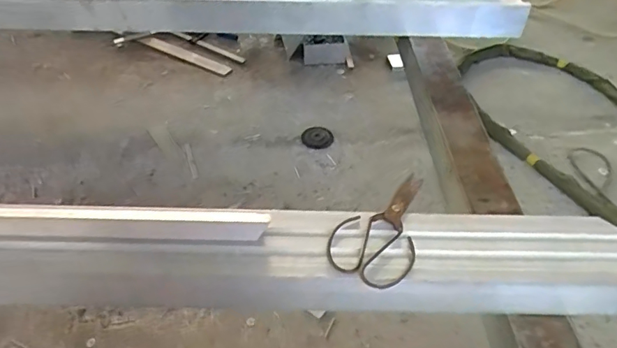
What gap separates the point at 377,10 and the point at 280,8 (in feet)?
0.765

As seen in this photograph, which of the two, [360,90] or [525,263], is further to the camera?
[360,90]

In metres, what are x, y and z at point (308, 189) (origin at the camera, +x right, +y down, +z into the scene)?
(-0.001, 0.046, 1.464)

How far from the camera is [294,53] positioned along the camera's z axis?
6.228 ft

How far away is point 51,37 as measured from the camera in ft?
5.382

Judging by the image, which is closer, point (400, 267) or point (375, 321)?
point (400, 267)

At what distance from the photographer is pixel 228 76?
5.958ft

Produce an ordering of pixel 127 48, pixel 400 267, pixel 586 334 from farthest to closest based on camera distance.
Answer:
pixel 127 48
pixel 586 334
pixel 400 267

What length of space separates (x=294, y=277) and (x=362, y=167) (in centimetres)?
95.6

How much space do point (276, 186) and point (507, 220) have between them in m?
0.855

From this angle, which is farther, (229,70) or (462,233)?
(229,70)

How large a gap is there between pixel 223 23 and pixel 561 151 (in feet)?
3.541

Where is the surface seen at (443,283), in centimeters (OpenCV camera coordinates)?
(15.8, 12.8, 58.2)

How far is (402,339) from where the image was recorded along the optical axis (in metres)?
1.042

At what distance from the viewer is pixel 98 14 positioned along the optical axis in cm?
96.7

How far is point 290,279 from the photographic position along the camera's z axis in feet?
1.902

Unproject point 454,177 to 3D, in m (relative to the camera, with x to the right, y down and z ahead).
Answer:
(0.260, 0.007, 0.887)

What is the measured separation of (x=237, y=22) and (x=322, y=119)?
73.1 cm

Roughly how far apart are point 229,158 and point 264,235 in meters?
0.947

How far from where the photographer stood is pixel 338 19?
1.121 metres

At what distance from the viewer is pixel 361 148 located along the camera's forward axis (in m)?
1.632

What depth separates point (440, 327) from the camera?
1.044 meters

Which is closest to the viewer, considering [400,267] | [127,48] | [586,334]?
[400,267]
